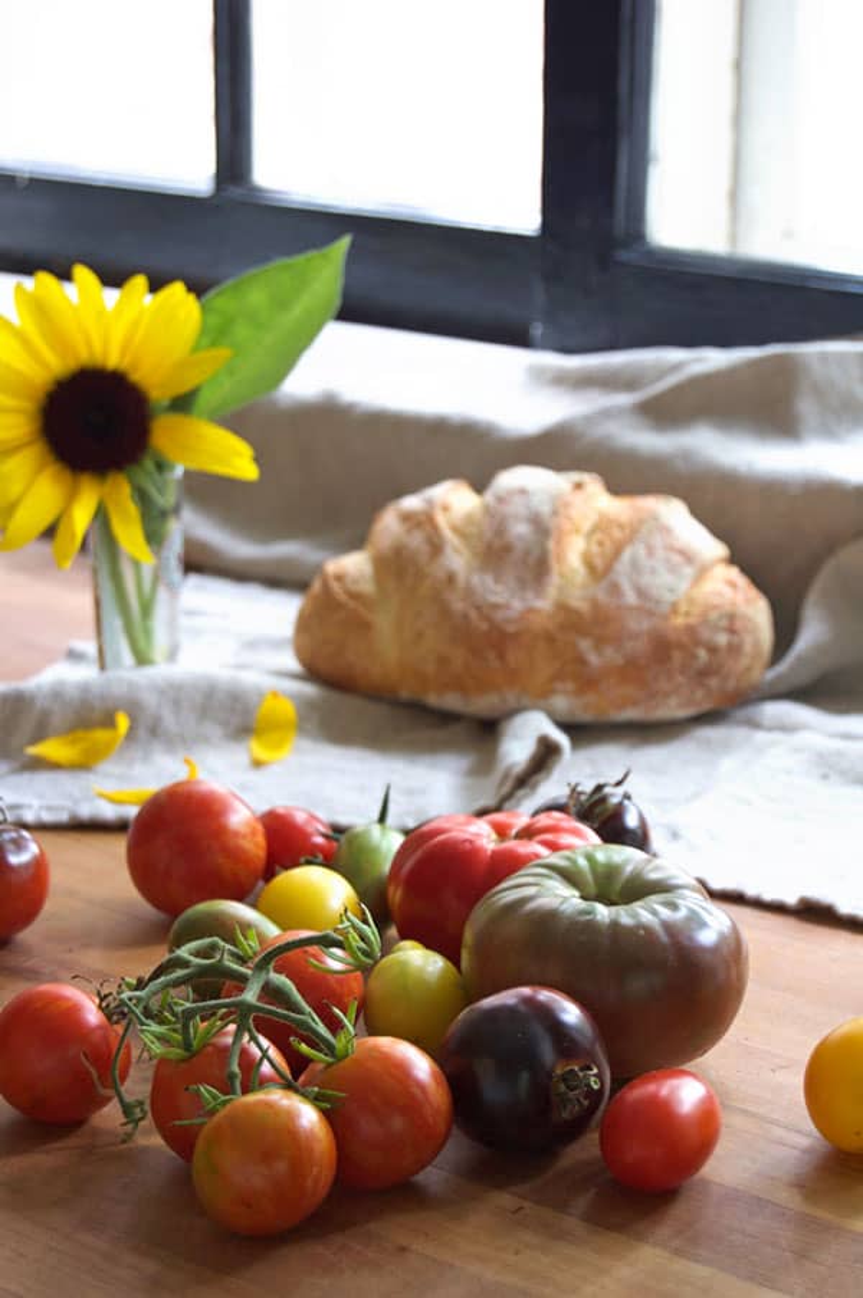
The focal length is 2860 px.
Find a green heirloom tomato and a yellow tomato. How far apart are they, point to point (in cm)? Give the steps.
Green heirloom tomato: at (614, 950), depth ~ 97.1 cm
Yellow tomato: at (413, 996), depth ~ 99.7 cm
Offset across the image ~ 7.1 cm
Depth offset = 99.7 - 97.1 = 2.6 cm
Straight-line distance = sqrt(offset across the image**2 + depth offset**2) = sqrt(7.1**2 + 2.6**2) = 7.6 cm
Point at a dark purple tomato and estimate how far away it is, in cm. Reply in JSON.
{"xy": [525, 1069], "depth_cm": 94.3}
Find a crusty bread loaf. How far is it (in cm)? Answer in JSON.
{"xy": [537, 605], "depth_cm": 130.3}
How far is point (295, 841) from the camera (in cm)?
115.2
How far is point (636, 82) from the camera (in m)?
1.541
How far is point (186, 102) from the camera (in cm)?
180.8
